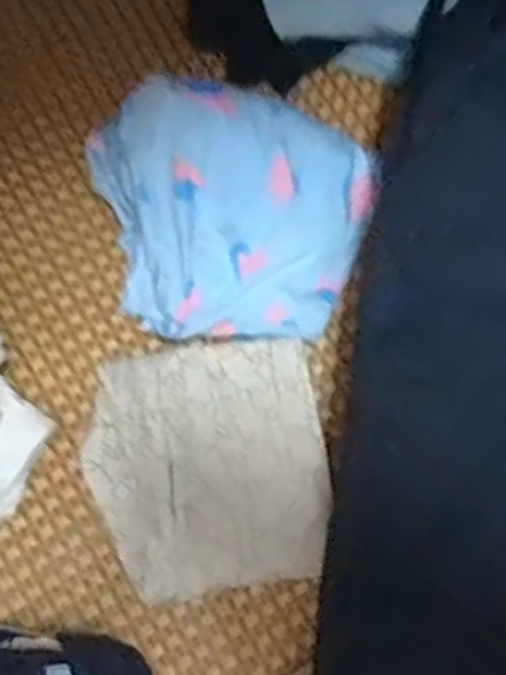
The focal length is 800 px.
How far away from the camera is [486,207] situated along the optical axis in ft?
2.312

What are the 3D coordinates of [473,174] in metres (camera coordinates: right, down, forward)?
(0.194, -0.143, 0.704)

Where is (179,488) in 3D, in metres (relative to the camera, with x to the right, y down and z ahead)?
(-0.056, 0.114, 0.606)

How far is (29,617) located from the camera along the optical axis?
0.627 meters

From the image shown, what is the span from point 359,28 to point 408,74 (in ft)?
0.192

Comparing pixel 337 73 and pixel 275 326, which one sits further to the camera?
pixel 337 73

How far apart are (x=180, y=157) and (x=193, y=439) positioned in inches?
9.01

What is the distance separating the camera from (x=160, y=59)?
29.71 inches

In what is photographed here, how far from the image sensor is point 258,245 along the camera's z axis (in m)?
0.665

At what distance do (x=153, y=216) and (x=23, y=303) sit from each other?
0.453ft

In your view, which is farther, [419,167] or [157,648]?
[419,167]

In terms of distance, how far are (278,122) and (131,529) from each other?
0.352 meters

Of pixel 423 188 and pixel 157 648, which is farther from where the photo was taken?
pixel 423 188

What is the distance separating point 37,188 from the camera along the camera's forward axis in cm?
71.5

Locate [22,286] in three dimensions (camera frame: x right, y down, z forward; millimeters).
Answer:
(-198, -43, 690)

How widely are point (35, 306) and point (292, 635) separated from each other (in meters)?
0.343

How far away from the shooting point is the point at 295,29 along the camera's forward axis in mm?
700

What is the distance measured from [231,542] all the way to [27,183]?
1.188 feet

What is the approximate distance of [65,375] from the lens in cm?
67.2

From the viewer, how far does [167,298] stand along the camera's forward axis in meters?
0.653

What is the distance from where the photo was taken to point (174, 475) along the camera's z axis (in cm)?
60.8
